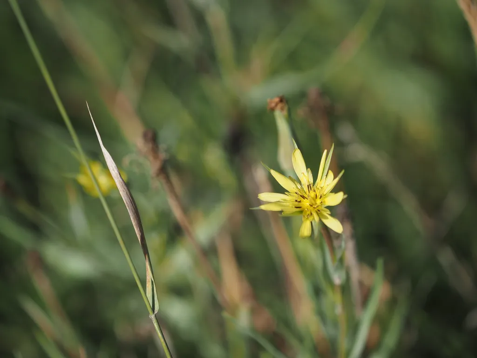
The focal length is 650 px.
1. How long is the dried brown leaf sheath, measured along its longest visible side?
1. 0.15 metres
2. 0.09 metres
2.
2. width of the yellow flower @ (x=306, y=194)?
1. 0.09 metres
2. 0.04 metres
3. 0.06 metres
2.
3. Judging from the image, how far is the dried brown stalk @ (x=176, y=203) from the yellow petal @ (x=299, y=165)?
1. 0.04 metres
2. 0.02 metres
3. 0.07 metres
3.
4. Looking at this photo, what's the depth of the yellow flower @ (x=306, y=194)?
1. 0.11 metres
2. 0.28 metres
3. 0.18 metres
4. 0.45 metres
2.
